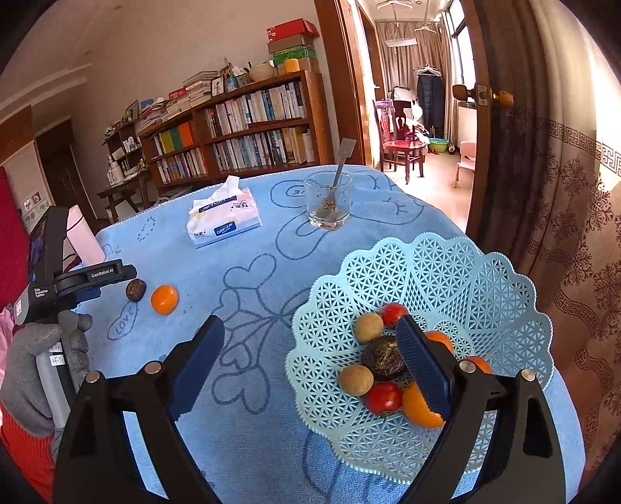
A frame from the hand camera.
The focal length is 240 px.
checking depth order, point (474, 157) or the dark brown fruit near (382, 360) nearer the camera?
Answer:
The dark brown fruit near (382, 360) is in front.
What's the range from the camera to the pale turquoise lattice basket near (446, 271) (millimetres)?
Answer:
211 millimetres, roughly.
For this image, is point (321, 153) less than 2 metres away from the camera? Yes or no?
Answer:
Yes.
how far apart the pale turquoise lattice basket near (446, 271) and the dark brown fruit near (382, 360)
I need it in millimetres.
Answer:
Around 113 millimetres.
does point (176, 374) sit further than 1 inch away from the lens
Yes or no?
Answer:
Yes.
